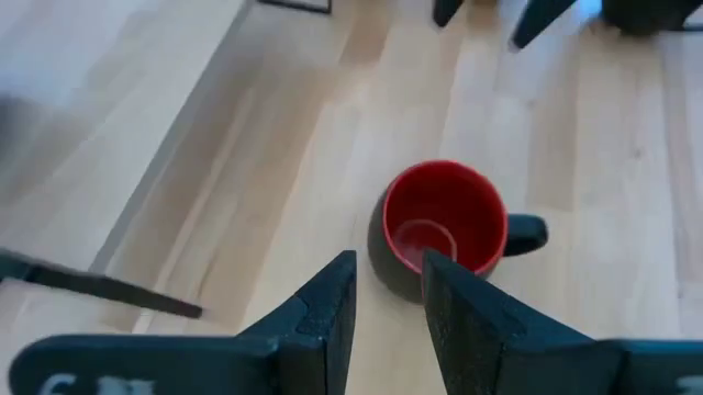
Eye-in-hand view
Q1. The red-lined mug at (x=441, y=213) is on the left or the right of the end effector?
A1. Right!

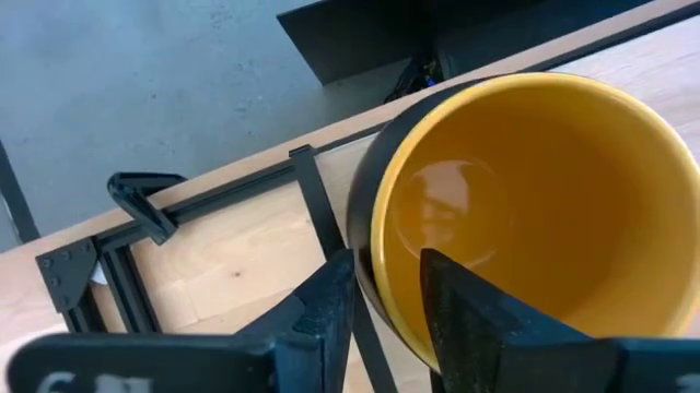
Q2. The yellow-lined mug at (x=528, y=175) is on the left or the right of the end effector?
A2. Right!

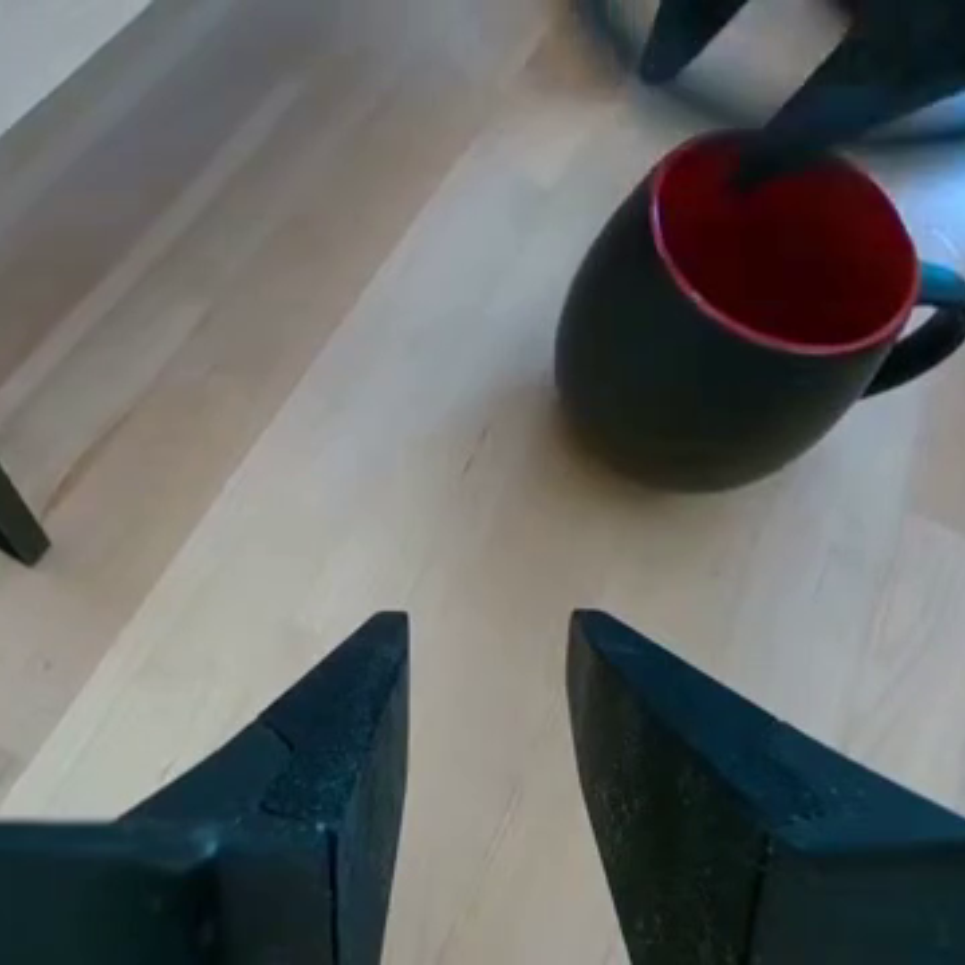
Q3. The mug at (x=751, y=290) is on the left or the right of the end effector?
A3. Right!

